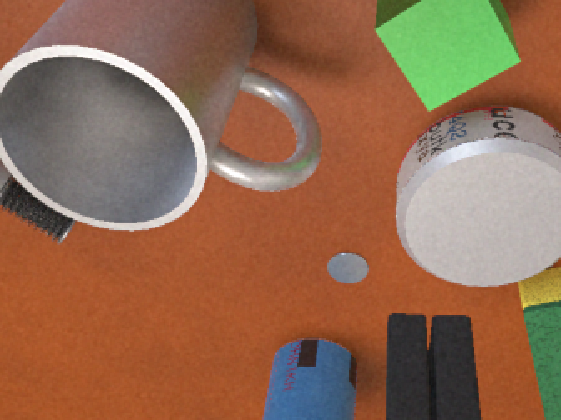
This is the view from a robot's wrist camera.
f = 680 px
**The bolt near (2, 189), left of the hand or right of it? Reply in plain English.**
To line up with the bolt near (2, 189), the gripper must shift left.

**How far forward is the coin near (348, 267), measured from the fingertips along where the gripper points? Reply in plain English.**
Along where the gripper points, the separation between its tips and the coin near (348, 267) is 178 mm.

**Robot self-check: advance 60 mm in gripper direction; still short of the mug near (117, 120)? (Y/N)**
Y

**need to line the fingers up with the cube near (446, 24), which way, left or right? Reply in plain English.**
For alignment with the cube near (446, 24), the direction of travel is right.

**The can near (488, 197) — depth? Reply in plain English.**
The camera is separated from the can near (488, 197) by 294 mm.

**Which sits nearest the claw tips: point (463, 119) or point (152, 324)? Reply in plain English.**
Of the two candidates, point (463, 119) and point (152, 324), the one nearest the TCP is point (463, 119).

